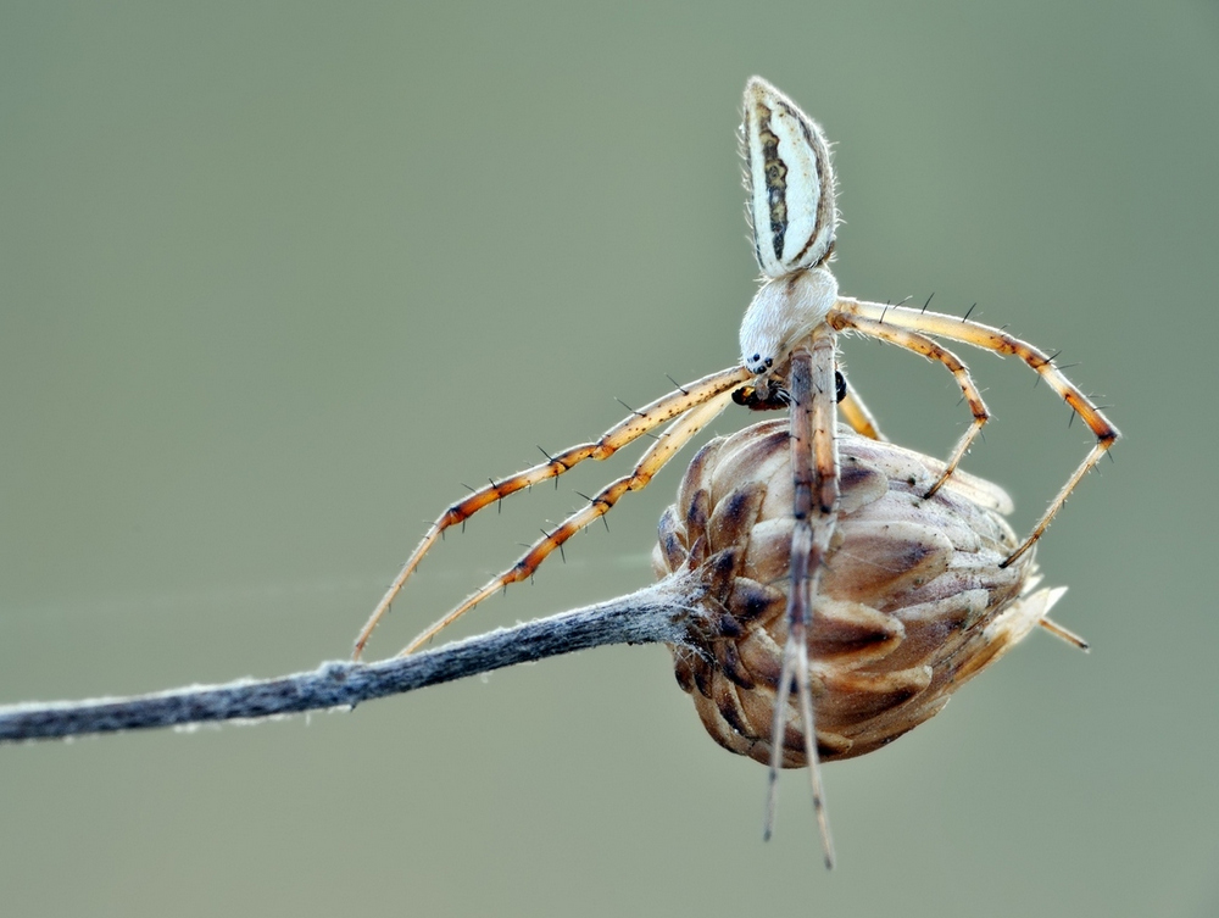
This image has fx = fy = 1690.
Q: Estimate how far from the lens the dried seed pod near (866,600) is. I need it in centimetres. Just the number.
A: 4.2
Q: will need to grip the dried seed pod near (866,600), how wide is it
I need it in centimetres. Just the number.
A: 0.8
